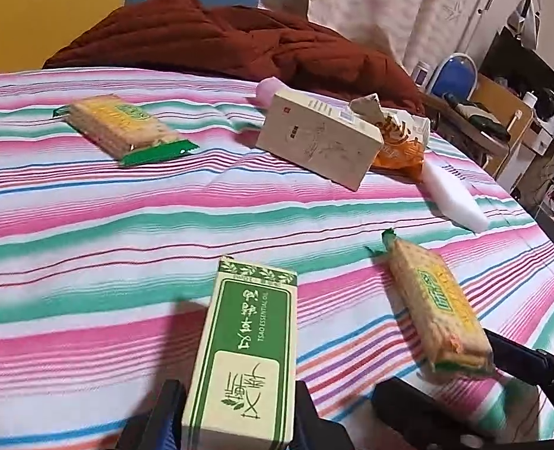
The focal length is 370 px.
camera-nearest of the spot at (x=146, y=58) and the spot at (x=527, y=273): the spot at (x=527, y=273)
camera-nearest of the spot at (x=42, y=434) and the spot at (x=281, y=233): the spot at (x=42, y=434)
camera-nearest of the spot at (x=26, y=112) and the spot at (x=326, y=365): the spot at (x=326, y=365)
